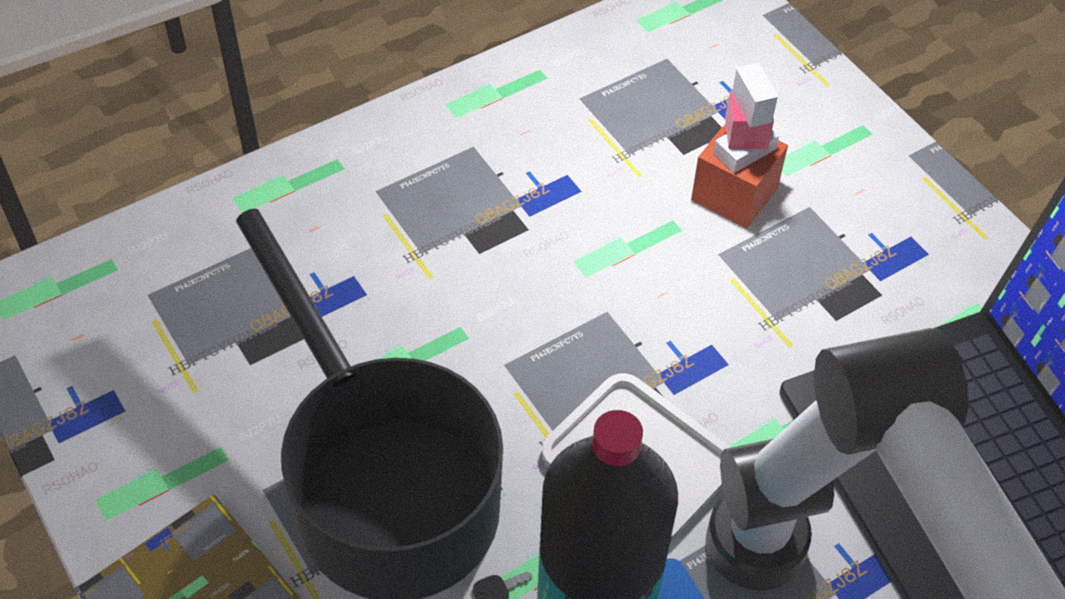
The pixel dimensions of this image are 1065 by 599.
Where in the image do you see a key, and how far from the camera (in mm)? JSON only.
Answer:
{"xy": [497, 586], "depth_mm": 1129}

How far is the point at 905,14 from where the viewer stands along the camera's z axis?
8.881ft

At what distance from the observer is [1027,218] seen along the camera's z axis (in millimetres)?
2418

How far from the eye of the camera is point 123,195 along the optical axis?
2414mm

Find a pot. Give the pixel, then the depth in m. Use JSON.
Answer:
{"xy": [384, 458], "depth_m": 1.194}

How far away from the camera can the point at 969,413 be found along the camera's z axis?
1.220 meters

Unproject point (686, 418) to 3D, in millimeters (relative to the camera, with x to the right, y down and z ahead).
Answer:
(130, 101, 1214)

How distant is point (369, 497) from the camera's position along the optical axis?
46.17 inches

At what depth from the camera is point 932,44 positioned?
8.729 ft

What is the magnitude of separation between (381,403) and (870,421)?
0.507 meters

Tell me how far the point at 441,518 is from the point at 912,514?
383 millimetres

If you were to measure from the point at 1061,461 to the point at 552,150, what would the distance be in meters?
0.549

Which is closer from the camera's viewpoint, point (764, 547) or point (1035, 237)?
point (764, 547)

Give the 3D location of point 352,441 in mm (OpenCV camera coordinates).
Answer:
(-151, 119, 1203)

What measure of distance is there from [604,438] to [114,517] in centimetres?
50.0

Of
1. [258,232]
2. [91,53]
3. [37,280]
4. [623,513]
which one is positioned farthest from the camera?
[91,53]

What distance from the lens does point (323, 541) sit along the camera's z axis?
3.503 feet

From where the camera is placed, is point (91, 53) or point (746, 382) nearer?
point (746, 382)

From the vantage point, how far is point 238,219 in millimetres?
1193
